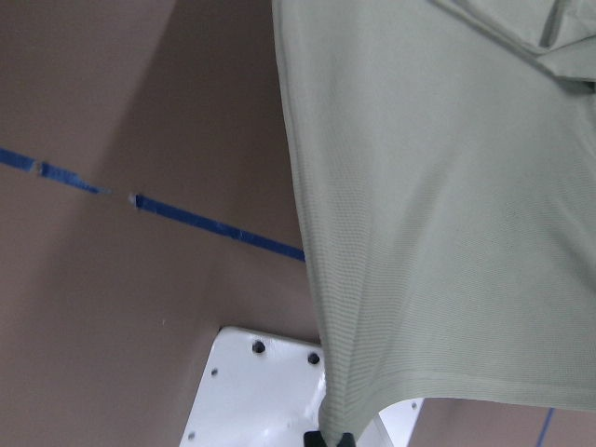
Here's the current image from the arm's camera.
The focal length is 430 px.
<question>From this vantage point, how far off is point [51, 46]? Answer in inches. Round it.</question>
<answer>12 in</answer>
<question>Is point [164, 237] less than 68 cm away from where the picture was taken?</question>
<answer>yes</answer>
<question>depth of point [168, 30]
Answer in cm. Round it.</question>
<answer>33 cm</answer>
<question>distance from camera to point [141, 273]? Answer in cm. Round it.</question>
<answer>35 cm</answer>
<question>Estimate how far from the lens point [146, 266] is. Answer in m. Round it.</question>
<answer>0.35 m</answer>
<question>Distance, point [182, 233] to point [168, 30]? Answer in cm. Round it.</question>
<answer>16 cm</answer>
